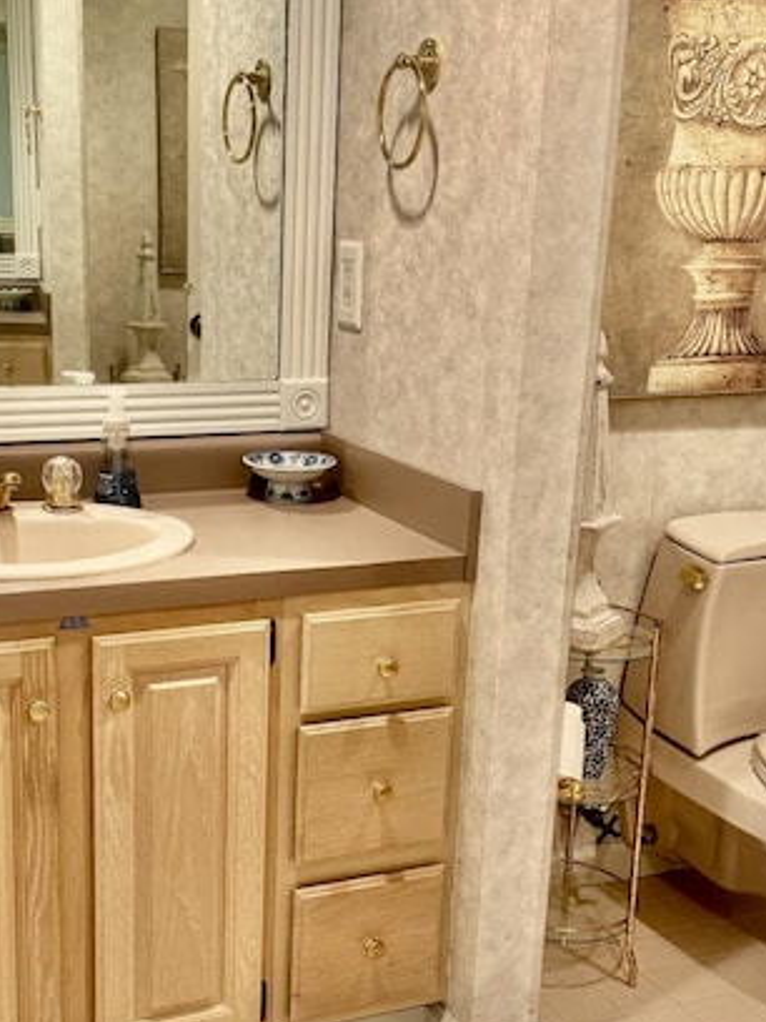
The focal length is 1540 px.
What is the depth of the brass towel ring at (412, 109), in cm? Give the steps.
Edge pixels: (419, 42), (405, 172)
Actual size: about 19.4 cm
Size in pixels = sqrt((419 - 405)^2 + (172 - 42)^2) = 131 px
Depth = focal length * actual size / size in pixels = 1540 * 19.4 / 131 = 228.1 cm
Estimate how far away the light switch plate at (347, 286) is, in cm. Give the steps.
Edge pixels: (350, 239), (349, 333)
Actual size: about 15.8 cm
Size in pixels = sqrt((350 - 349)^2 + (333 - 239)^2) = 94 px
Depth = focal length * actual size / size in pixels = 1540 * 15.8 / 94 = 258.9 cm
